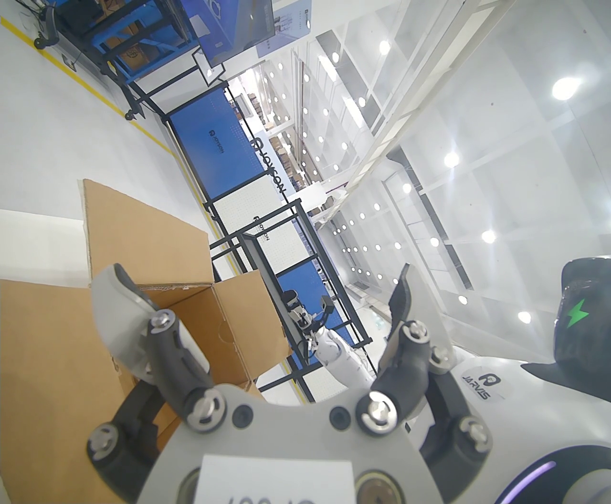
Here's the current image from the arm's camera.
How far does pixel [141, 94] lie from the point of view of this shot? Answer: It's about 2688 mm away.
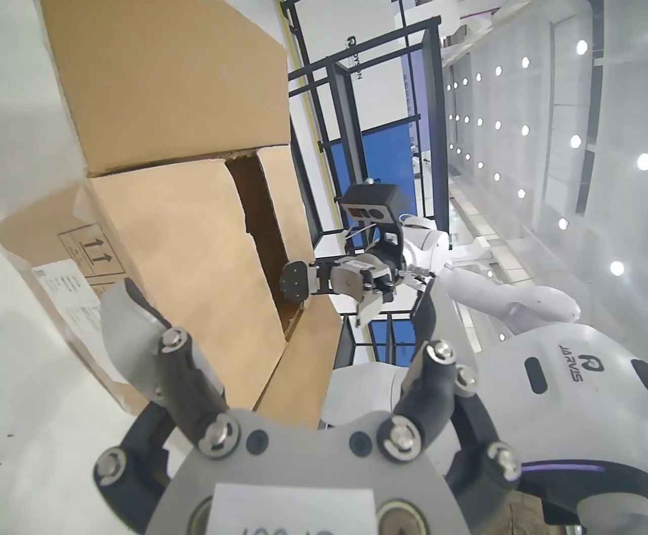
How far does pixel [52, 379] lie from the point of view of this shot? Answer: It's about 202 mm away.
